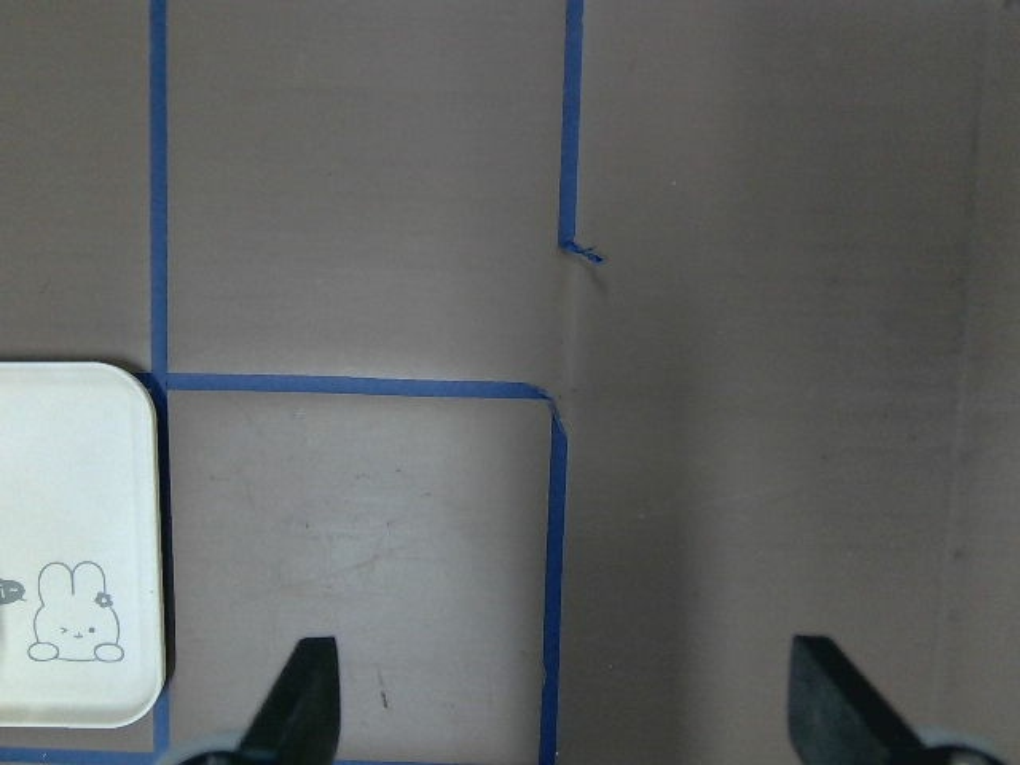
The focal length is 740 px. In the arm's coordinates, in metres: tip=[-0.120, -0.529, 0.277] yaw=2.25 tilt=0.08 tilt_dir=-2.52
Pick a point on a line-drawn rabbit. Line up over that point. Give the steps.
Line-drawn rabbit: at (75, 617)
Spot straight below the gripper: (537, 466)
Gap right in the picture ≈ -0.284 m
Gap up in the picture ≈ -0.088 m
Picture right, in the arm's axes = (cos(yaw), sin(yaw)) = (cos(2.25), sin(2.25)) = (-0.628, 0.778)
Picture up, in the arm's axes = (-sin(yaw), cos(yaw)) = (-0.778, -0.628)
Move = gap right * picture right + gap up * picture up = -0.284 * (-0.628, 0.778) + (-0.088) * (-0.778, -0.628) = (0.247, -0.166) m
Goal = tip + move = (-0.120, -0.529) + (0.247, -0.166) = (0.127, -0.695) m
Distance to move = sqrt(0.247^2 + (-0.166)^2) = 0.298 m
Already lined up (within 0.02 m)? 0.298 >= 0.02, so no
